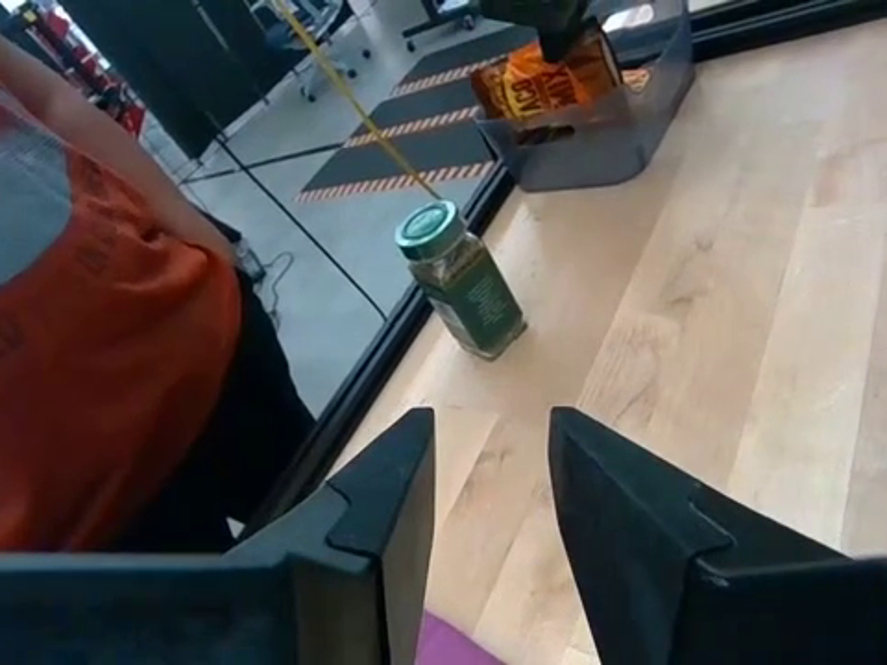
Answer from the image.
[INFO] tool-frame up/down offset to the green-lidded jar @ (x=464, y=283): Down 1.7 in
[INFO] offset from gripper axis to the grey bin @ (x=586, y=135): Right 4.4 in, then up 1.8 in
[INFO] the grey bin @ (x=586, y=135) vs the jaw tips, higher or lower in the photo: Higher
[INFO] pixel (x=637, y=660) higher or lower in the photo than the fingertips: Lower
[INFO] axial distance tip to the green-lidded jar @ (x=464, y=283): 11.0 in
